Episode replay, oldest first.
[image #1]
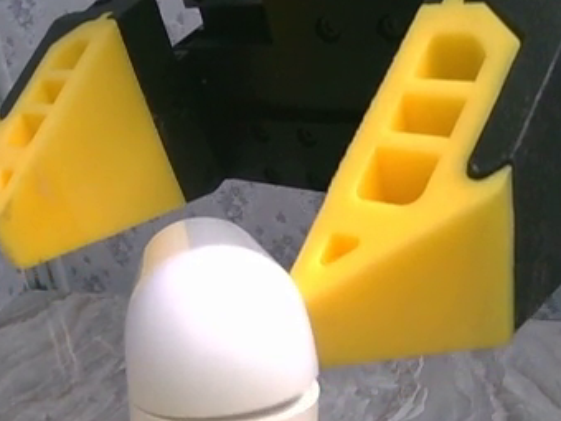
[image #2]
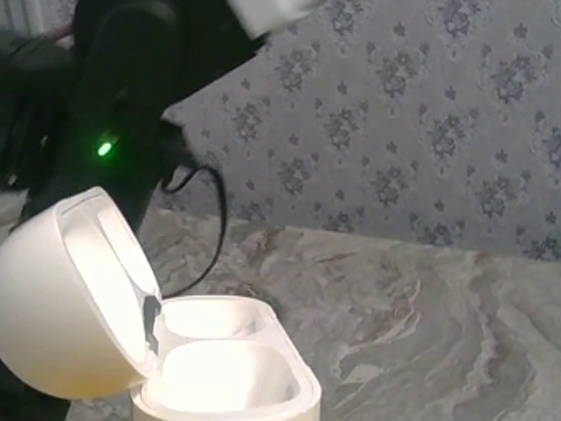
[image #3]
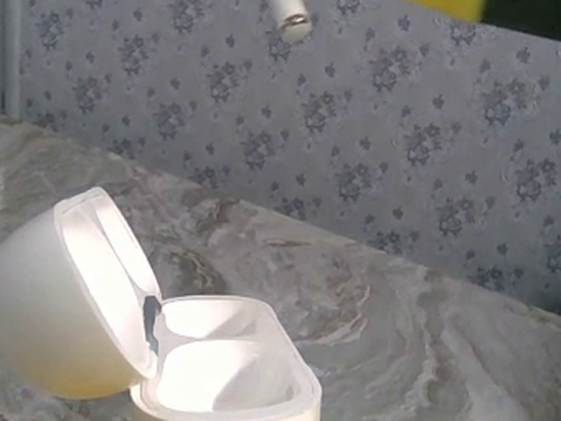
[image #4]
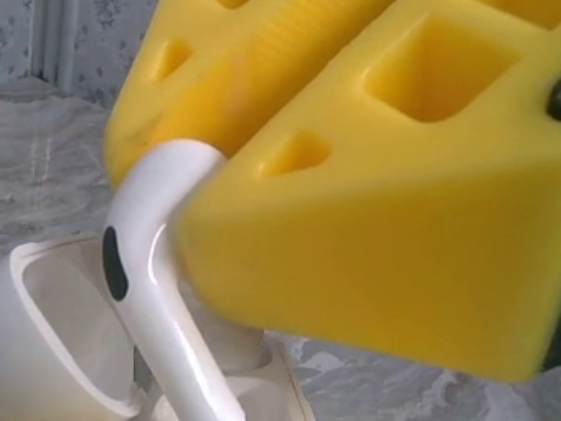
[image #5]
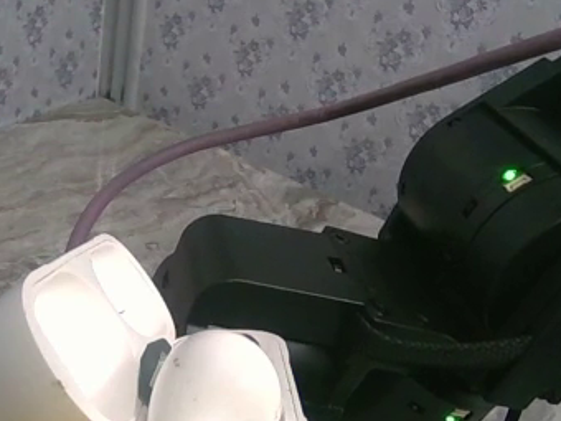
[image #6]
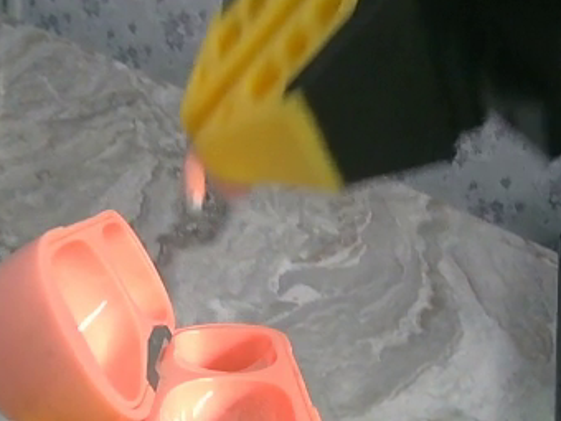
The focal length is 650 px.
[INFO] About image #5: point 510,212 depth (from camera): 188 mm
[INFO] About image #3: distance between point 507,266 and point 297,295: 272 mm
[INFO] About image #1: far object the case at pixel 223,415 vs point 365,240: Point 365,240
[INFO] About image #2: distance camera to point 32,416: 281 mm
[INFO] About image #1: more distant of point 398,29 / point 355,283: Point 398,29
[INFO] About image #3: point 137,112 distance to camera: 794 mm
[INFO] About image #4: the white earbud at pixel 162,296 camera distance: 63 mm
